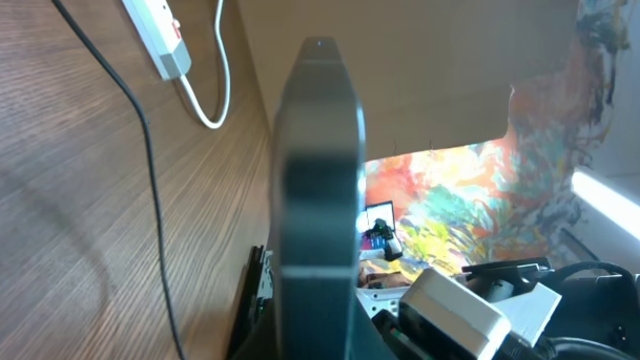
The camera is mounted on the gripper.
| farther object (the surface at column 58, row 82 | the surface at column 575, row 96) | The surface at column 575, row 96. |
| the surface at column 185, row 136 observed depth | 0.43 metres. |
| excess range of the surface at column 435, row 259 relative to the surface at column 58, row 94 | 2.83 metres. |
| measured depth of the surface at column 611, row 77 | 2.28 metres. |
